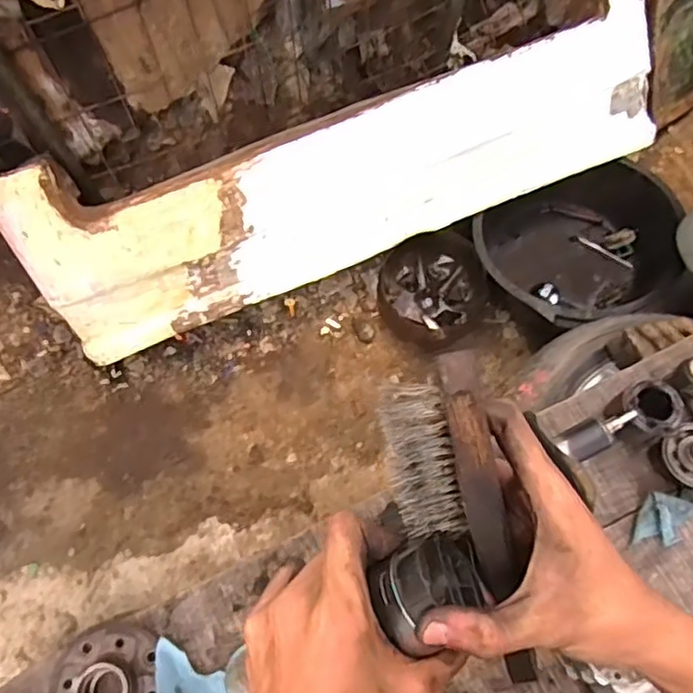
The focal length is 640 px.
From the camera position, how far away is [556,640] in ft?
0.932

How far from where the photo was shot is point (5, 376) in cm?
142.1

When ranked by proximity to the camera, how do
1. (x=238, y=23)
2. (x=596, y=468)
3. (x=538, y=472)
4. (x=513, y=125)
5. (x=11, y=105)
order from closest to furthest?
(x=538, y=472) → (x=596, y=468) → (x=11, y=105) → (x=238, y=23) → (x=513, y=125)

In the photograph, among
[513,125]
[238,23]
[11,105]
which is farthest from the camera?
[513,125]

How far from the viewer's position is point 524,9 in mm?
1481

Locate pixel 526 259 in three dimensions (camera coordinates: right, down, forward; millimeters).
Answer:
(437, -213, 1590)

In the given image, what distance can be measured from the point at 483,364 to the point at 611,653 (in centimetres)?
123.5

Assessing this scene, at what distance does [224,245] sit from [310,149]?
251 millimetres

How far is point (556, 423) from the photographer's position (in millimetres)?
920

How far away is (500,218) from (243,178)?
2.228 ft

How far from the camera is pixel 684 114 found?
1679 millimetres

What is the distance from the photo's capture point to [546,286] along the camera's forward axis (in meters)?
1.458

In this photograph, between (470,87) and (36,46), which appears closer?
(36,46)

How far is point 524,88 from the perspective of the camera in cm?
136.1

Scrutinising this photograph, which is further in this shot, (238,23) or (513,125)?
(513,125)

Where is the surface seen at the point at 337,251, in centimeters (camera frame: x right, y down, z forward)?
(-2.1, -20.6, 140.0)

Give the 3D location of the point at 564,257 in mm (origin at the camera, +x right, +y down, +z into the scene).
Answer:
(522, -214, 1575)

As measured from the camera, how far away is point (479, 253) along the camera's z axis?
1.424 m

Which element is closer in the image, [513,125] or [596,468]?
[596,468]

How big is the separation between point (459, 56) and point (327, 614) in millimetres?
1434

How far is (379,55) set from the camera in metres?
1.543

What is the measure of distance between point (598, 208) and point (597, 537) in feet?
4.566

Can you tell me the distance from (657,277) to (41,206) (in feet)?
4.368
